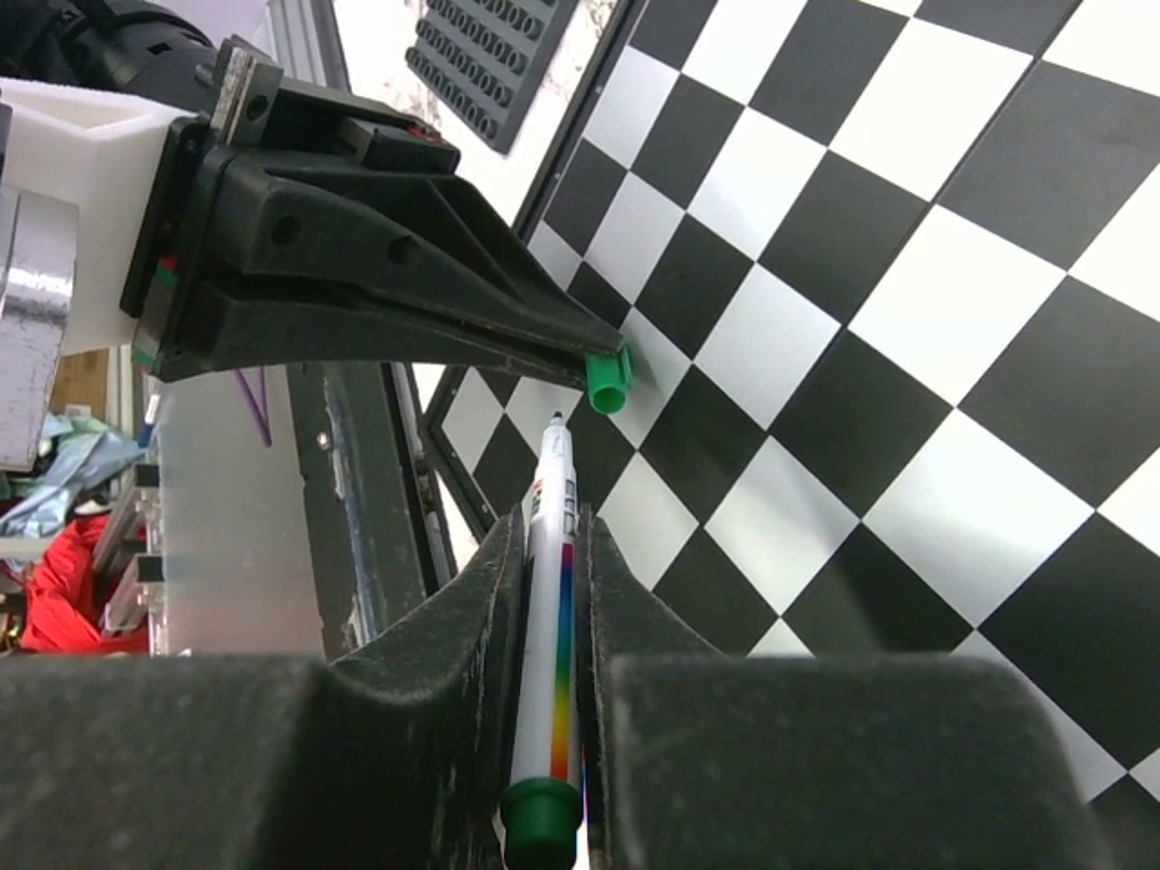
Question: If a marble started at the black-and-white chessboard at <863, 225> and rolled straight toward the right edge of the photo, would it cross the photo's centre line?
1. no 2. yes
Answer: 1.

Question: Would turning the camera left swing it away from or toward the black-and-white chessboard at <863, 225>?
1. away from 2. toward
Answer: 1.

